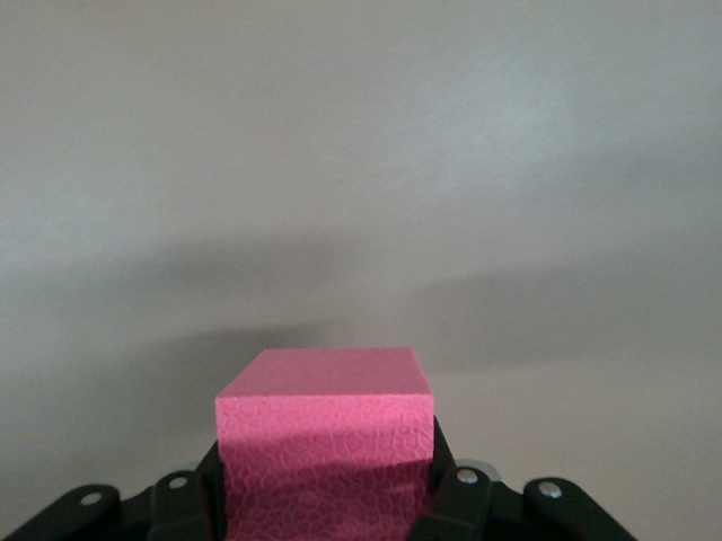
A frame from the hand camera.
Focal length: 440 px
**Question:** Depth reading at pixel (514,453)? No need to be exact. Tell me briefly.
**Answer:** Estimated at 13 inches.

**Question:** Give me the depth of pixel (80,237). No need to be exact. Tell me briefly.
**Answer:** Roughly 11 inches.

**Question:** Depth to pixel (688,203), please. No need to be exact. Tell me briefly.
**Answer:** Pixel (688,203) sits about 12 inches away.

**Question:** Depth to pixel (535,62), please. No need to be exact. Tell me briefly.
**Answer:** About 11 inches.

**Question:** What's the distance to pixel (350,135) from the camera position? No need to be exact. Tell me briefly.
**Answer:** About 11 inches from the camera.

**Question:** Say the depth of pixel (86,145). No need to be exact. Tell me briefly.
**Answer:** Somewhere near 11 inches.

